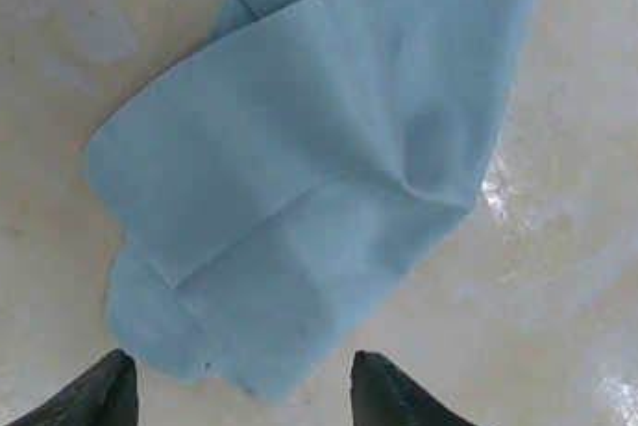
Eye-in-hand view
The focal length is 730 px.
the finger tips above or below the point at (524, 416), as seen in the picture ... above
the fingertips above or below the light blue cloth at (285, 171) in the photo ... below
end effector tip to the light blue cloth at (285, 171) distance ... 43 mm
